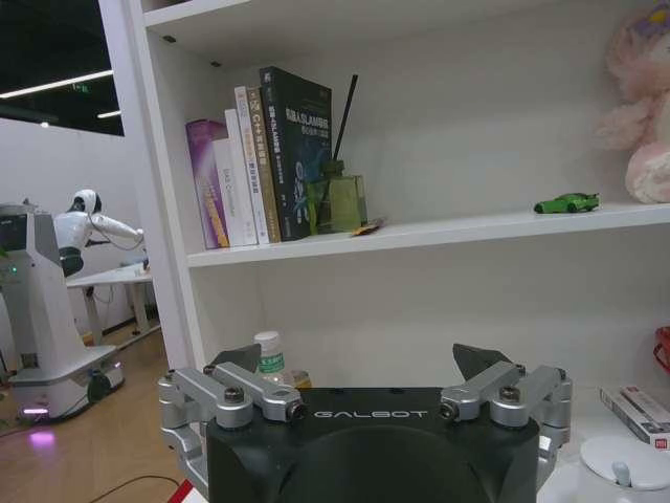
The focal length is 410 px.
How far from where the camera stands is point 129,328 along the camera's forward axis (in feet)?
14.543

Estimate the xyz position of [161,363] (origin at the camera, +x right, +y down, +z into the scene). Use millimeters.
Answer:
(-1401, 854, 3287)

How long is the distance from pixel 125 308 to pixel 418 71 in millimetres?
4711

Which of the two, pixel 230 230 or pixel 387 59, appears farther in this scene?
pixel 387 59

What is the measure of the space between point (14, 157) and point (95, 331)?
172.6 centimetres

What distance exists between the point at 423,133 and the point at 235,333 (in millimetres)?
501

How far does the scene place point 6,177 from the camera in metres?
3.564

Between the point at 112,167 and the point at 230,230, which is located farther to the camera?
the point at 112,167

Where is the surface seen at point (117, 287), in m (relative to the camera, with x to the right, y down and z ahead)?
(-2.403, 0.340, 4.498)

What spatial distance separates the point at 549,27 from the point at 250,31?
1.596ft

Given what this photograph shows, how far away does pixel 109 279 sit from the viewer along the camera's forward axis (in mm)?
3422

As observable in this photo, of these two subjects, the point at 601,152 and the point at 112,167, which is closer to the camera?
the point at 601,152

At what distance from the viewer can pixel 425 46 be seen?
2.357 feet

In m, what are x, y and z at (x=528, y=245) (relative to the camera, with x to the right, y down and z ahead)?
(0.346, -0.020, 0.737)

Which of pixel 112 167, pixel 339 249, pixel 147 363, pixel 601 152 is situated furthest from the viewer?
pixel 112 167

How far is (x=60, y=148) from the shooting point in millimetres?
4087

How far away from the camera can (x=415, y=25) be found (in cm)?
68.3

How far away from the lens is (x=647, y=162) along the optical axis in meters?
0.510

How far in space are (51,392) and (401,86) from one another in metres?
2.739

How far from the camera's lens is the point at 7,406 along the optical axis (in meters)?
2.891

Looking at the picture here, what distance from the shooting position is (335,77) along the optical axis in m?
0.763

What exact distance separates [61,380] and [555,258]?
2.825 m

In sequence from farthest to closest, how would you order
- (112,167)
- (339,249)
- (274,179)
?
(112,167)
(274,179)
(339,249)
